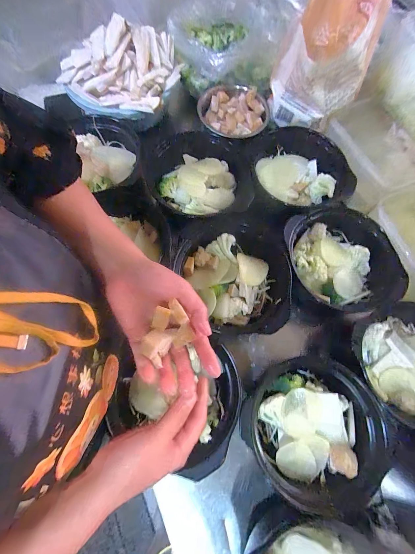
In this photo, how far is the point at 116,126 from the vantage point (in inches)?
18.97

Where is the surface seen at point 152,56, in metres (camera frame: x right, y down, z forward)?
(-0.104, -0.417, 0.480)

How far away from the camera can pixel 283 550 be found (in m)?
0.308

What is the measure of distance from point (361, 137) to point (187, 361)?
0.621m

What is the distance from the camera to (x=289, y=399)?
1.165 feet

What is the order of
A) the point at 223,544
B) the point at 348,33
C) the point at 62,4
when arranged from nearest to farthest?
the point at 223,544 → the point at 348,33 → the point at 62,4

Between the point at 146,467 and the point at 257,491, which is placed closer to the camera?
the point at 146,467

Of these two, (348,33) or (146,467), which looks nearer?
(146,467)

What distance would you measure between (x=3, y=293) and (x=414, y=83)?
0.682m

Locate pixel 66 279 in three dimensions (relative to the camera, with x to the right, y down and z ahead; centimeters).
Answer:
(-11.7, 0.2, 21.0)

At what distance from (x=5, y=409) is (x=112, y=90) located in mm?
529

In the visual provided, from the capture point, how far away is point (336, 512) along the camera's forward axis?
1.085ft

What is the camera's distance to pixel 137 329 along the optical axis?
0.263 metres

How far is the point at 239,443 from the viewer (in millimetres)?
385

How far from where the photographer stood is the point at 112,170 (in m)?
0.461

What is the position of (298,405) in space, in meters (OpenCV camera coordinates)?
(0.127, 0.178, 0.352)

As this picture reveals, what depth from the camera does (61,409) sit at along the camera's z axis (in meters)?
0.187

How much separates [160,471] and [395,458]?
33.8cm

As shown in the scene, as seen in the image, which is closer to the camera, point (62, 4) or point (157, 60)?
point (157, 60)

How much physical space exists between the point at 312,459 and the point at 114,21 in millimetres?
800

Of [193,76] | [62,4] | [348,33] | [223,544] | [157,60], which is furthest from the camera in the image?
[62,4]

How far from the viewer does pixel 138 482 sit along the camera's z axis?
21.7 centimetres

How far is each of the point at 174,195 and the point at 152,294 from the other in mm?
282
